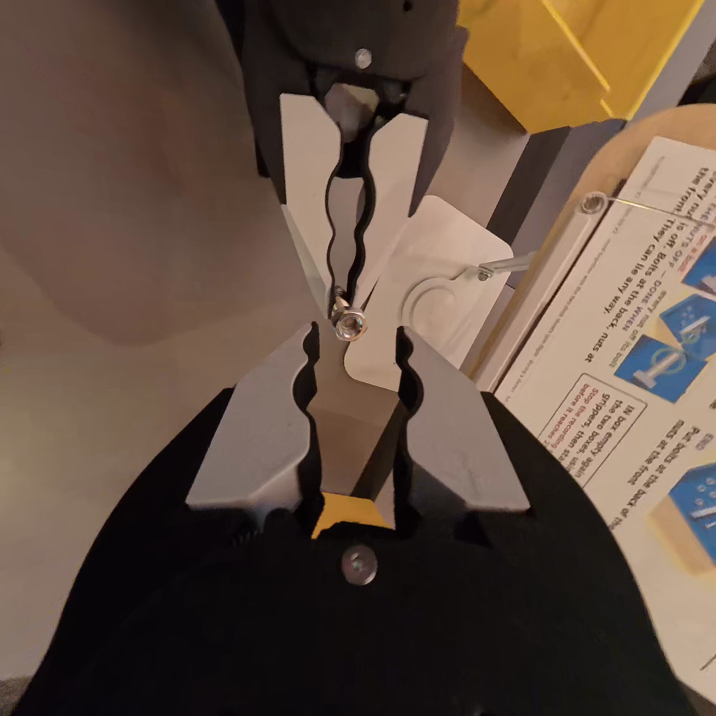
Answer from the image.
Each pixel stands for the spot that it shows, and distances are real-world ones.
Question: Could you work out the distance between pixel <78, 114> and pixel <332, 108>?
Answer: 21.7 centimetres

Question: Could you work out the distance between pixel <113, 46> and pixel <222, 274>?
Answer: 16.8 centimetres

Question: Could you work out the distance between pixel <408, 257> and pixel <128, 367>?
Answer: 31.1 centimetres

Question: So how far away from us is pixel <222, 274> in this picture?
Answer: 29.2 centimetres

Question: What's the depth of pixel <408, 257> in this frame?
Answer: 34.1 centimetres

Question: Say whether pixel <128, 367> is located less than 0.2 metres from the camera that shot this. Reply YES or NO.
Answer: NO

